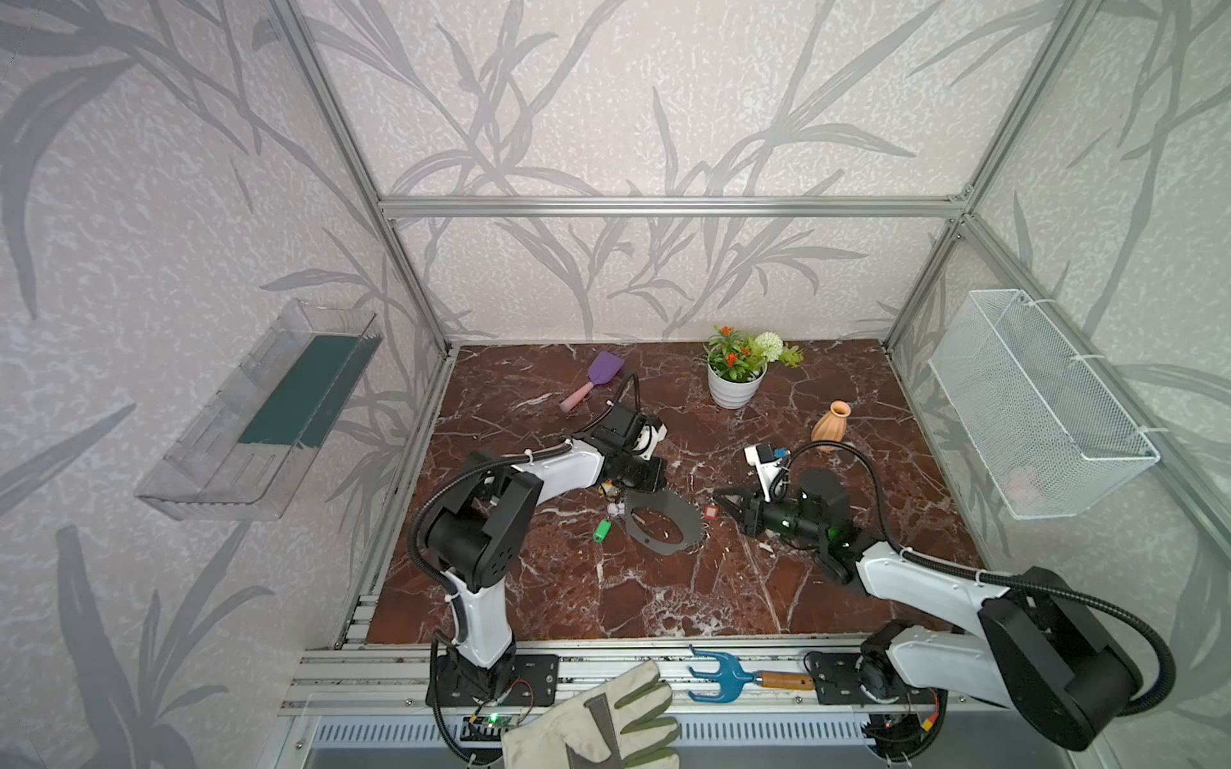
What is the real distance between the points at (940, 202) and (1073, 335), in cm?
37.6
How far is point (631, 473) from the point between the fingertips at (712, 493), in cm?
14.6
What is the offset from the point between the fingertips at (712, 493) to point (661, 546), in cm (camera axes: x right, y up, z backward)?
-8.8, -11.6, -6.6
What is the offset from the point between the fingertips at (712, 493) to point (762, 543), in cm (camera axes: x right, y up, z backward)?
10.4, -11.0, -6.7
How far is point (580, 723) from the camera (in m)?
0.70
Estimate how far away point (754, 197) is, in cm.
97.0
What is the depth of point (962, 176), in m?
0.94
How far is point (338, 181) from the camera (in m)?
0.86
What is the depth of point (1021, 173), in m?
0.85
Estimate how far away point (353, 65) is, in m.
0.78
